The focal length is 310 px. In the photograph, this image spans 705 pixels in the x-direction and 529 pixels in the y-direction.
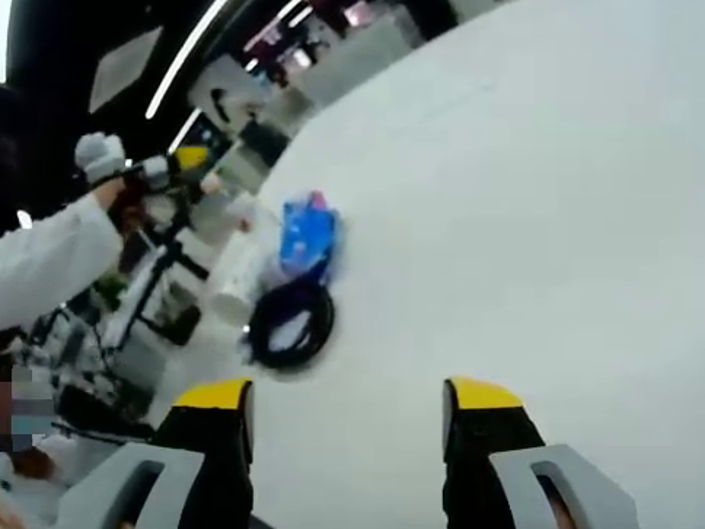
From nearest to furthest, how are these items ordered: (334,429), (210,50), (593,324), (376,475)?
(593,324), (376,475), (334,429), (210,50)

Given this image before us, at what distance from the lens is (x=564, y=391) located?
140 millimetres

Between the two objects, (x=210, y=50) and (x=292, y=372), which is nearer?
(x=292, y=372)

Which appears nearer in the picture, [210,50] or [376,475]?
[376,475]

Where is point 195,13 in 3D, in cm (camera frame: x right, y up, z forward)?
(-208.5, 333.0, 270.0)

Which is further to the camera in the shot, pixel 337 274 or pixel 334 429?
pixel 337 274

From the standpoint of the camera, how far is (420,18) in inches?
77.03

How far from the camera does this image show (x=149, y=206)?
1.240 feet

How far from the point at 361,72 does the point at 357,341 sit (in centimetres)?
112.0

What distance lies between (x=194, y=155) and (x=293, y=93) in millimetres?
2452

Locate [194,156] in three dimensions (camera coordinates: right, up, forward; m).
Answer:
(-0.223, 0.150, 0.375)

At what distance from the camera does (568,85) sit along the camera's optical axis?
26.8 cm

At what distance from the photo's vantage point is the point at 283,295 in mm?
362

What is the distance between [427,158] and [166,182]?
14.56 inches

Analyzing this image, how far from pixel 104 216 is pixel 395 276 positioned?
358 millimetres

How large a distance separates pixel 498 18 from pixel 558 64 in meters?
0.47

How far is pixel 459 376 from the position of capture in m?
0.20

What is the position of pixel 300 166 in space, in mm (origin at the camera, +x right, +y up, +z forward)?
(-135, 256, 776)

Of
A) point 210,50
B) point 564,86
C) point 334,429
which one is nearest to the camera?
point 334,429

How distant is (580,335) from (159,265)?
0.73 m

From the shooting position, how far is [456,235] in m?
0.28

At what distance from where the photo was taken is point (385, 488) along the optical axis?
17.2 cm

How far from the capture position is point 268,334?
0.36m
